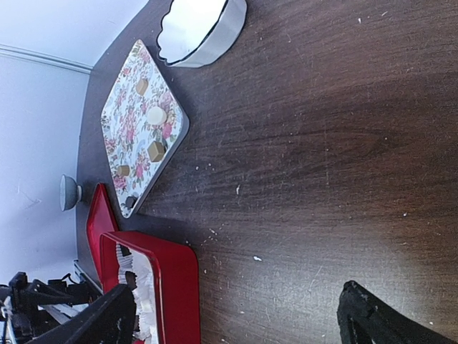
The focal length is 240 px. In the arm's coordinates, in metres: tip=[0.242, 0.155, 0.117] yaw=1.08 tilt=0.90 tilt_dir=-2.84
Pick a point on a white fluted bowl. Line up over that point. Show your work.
White fluted bowl: pixel (201, 29)
Spot straight below the gripper: (328, 256)
Gap right in the image ≈ -0.135 m
Gap up in the image ≈ 0.282 m
Image right, in the arm's axes = (cos(yaw), sin(yaw)) = (cos(1.08), sin(1.08)) = (0.471, 0.882)
Image up, in the arm's axes = (-sin(yaw), cos(yaw)) = (-0.882, 0.471)
Move = gap right · image right + gap up · image up = -0.135 · (0.471, 0.882) + 0.282 · (-0.882, 0.471) = (-0.312, 0.014) m
Target = tip + move = (0.242, 0.155) + (-0.312, 0.014) = (-0.070, 0.169) m
Length of the move = √((-0.312)² + 0.014²) = 0.312 m
Lined up to begin with (within 0.02 m)? 0.312 ≥ 0.02, so no
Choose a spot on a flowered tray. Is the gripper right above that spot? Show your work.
Flowered tray: pixel (129, 134)
Spot straight below the gripper: (328, 256)
Gap right in the image ≈ -0.333 m
Gap up in the image ≈ 0.176 m
Image right, in the arm's axes = (cos(yaw), sin(yaw)) = (cos(1.08), sin(1.08)) = (0.471, 0.882)
Image up, in the arm's axes = (-sin(yaw), cos(yaw)) = (-0.882, 0.471)
Move = gap right · image right + gap up · image up = -0.333 · (0.471, 0.882) + 0.176 · (-0.882, 0.471) = (-0.312, -0.211) m
Target = tip + move = (0.242, 0.155) + (-0.312, -0.211) = (-0.070, -0.056) m
Length of the move = √((-0.312)² + (-0.211)²) = 0.377 m
Lined up (within 0.02 m)? 0.377 ≥ 0.02, so no
